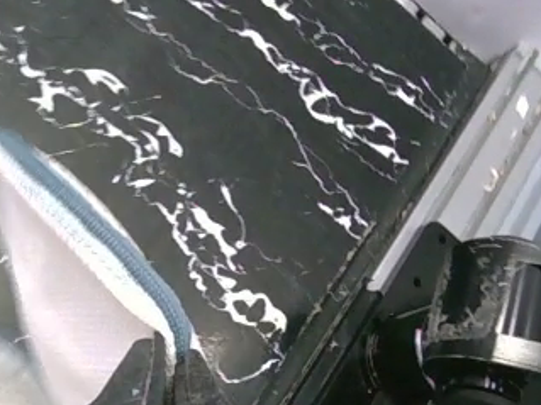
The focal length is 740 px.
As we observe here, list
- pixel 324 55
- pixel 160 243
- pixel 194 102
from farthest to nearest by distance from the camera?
pixel 324 55, pixel 194 102, pixel 160 243

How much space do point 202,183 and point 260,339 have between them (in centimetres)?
10.3

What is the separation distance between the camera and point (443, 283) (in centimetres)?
38.9

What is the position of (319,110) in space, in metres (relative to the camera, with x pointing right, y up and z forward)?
(0.032, 0.061, 0.518)

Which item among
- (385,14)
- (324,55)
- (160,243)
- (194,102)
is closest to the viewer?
(160,243)

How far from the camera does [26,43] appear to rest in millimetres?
437

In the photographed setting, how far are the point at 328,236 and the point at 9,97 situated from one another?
0.218 meters

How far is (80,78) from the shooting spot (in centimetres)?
44.5

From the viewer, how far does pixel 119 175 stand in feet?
1.433

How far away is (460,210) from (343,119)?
10.8 cm

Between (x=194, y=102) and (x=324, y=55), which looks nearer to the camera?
(x=194, y=102)

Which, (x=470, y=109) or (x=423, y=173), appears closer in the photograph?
(x=423, y=173)

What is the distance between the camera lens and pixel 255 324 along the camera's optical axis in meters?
0.445

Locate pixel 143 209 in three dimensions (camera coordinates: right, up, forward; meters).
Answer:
(-0.077, -0.004, 0.436)

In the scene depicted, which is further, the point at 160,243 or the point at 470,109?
the point at 470,109

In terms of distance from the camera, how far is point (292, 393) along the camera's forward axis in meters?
0.442

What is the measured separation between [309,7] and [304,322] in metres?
0.228

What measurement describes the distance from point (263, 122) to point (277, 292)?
11.4cm

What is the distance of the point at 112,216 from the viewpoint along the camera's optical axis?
16.77 inches

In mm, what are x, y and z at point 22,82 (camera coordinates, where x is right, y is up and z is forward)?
(-147, 71, 428)

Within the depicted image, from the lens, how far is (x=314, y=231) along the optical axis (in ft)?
1.593

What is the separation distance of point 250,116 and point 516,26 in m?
0.242

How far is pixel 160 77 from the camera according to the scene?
0.471 metres
